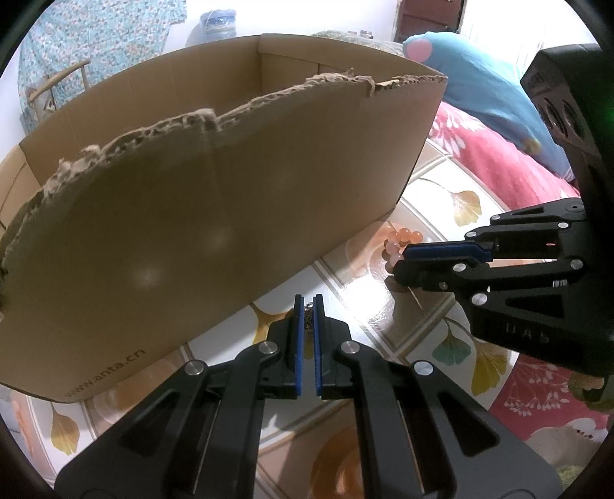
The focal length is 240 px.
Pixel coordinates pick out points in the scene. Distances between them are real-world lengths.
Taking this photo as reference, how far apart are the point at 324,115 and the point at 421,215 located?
0.478 feet

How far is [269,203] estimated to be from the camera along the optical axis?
3.05 inches

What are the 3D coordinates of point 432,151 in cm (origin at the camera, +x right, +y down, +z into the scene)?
(13.5, -10.3, 21.9)

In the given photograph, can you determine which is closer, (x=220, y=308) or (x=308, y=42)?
(x=220, y=308)

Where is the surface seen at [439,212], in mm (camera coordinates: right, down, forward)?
(113, -28, 180)

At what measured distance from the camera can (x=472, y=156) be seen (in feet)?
0.801

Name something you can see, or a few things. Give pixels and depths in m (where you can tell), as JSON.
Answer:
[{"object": "beads", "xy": [404, 233], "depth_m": 0.165}, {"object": "thin bronze-coloured chain", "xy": [307, 321]}, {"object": "water bottle", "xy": [216, 25]}, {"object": "blue cushion", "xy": [487, 88]}, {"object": "open cardboard box", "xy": [230, 191], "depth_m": 0.062}]

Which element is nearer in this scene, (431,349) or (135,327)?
(135,327)

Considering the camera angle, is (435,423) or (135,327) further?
(135,327)

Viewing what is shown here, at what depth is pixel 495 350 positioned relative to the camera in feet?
0.370

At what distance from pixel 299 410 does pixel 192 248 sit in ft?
0.298

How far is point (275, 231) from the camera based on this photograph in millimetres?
93

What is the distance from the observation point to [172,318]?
8.4 cm

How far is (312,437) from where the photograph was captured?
0.087 meters

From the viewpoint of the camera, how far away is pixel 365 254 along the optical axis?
0.154m

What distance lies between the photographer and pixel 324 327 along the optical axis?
0.308 ft

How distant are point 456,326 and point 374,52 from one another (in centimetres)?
19.0

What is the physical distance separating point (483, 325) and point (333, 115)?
0.303 ft
